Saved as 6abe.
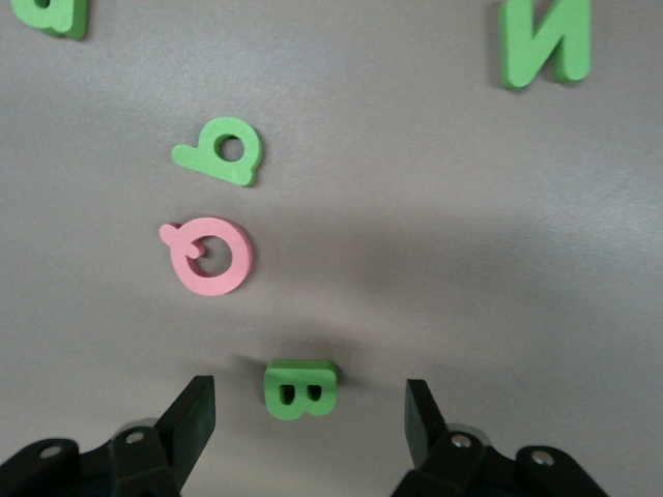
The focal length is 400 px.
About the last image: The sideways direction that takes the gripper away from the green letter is left.
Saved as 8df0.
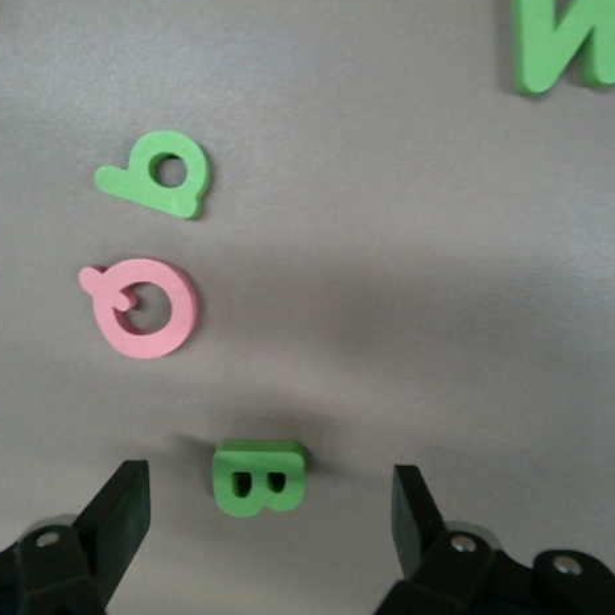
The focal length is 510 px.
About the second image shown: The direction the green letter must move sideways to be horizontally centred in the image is left.
